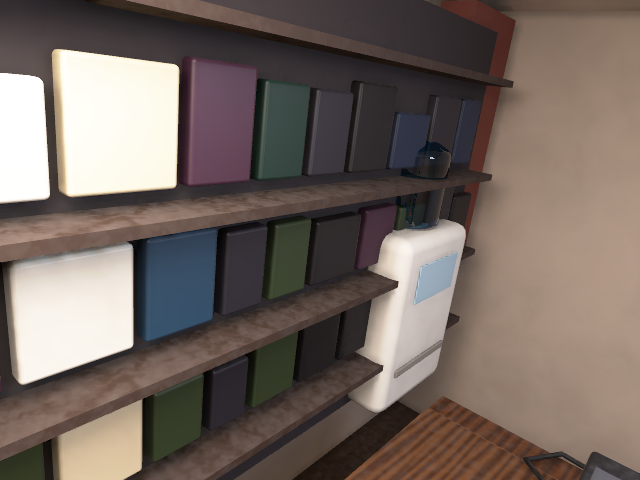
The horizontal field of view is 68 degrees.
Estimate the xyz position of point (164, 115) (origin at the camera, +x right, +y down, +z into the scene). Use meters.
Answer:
(-0.351, -0.281, 1.070)

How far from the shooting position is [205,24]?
108.3 centimetres

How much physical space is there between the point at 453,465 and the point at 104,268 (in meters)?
1.541

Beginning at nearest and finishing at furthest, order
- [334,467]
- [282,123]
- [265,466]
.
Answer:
[282,123], [265,466], [334,467]

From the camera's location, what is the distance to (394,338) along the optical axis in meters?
2.036

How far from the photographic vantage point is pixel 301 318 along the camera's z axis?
1537 mm

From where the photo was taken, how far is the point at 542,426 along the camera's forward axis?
2.789 m

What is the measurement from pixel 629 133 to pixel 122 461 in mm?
2516

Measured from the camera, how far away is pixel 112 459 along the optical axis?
123.7 centimetres

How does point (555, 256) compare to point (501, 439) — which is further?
point (555, 256)

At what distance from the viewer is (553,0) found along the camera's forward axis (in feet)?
7.185

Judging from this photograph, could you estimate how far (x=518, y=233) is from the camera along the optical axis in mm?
2704

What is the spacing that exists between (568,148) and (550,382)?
1.317m

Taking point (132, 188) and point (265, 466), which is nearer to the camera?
point (132, 188)

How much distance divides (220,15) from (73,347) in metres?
0.792

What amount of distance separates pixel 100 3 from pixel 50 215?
43.4 cm

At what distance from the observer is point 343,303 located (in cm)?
168.3

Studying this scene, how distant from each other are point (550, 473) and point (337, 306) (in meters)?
1.140

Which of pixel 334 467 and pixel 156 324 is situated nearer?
pixel 156 324

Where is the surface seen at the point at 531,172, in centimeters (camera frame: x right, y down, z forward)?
(116.2, -37.1, 260.6)

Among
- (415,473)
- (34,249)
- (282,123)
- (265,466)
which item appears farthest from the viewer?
(265,466)

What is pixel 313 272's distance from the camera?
1.669m

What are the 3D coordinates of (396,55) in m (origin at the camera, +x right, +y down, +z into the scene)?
(0.240, -0.580, 1.491)
